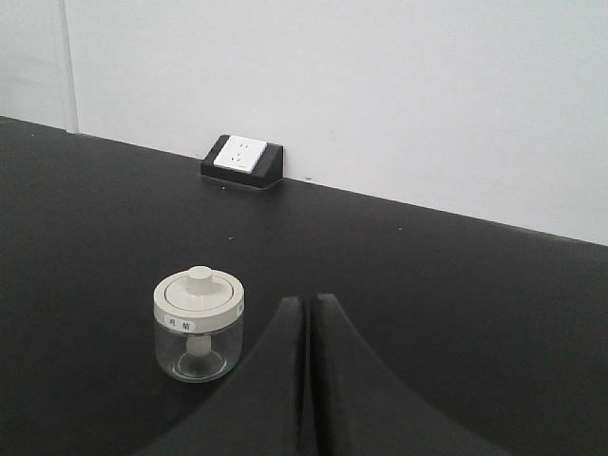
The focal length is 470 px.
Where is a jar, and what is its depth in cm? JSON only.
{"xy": [199, 301], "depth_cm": 42.1}
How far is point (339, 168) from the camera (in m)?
0.943
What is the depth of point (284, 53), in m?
0.908
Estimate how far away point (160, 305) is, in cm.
41.4
